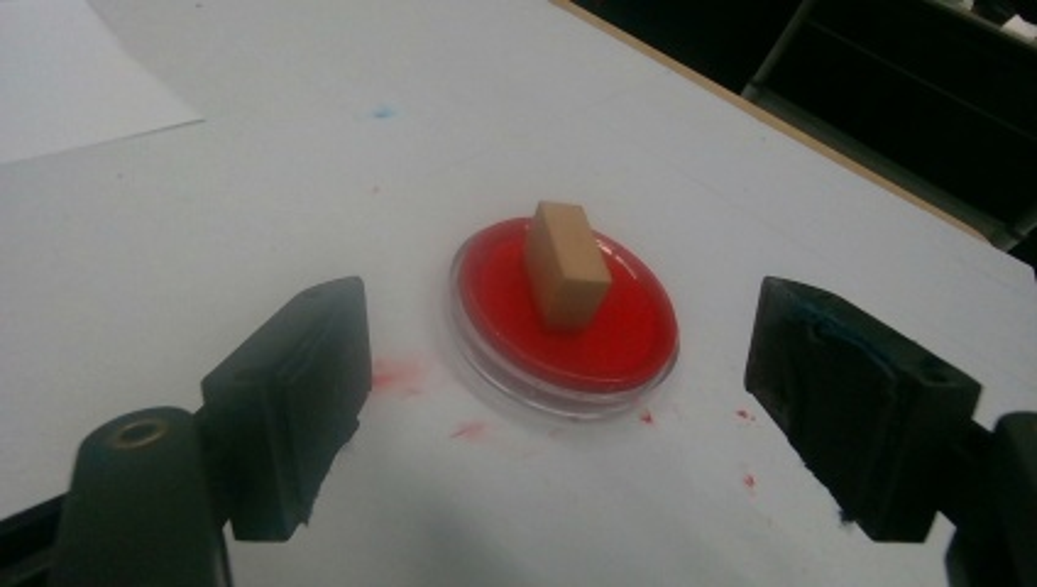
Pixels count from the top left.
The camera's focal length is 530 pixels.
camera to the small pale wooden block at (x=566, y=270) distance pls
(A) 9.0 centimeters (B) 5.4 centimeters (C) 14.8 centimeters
C
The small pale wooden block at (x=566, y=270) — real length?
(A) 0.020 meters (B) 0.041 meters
B
